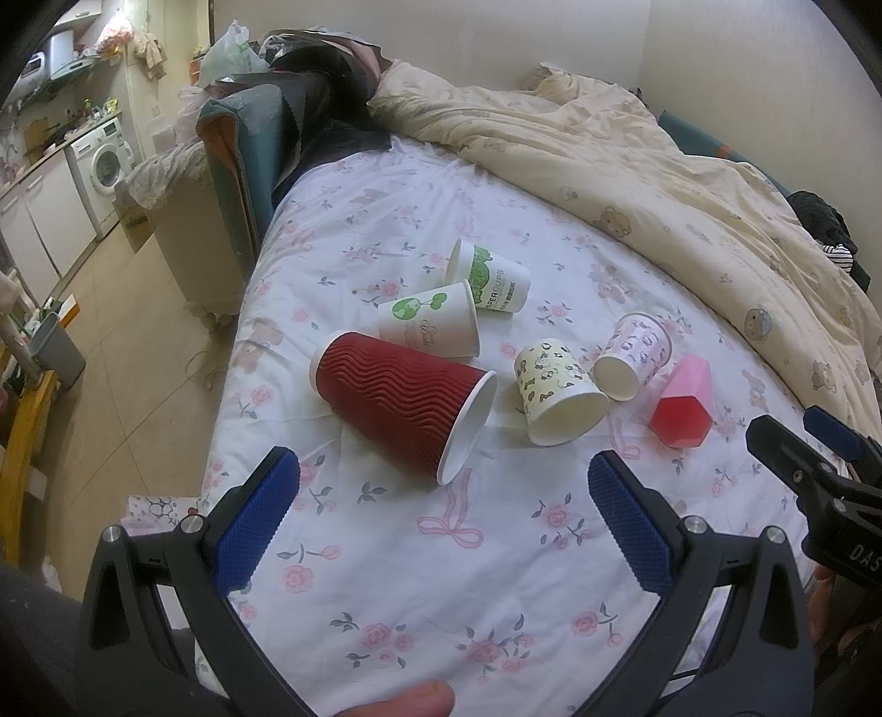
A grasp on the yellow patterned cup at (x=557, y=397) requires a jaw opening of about 0.058 meters.
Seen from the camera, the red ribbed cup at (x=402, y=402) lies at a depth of 0.209 meters.
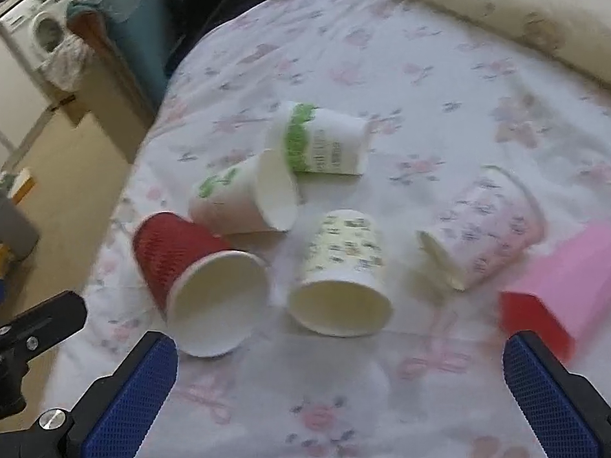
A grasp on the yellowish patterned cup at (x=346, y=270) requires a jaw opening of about 0.055 meters.
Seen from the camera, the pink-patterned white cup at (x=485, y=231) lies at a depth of 0.243 meters.
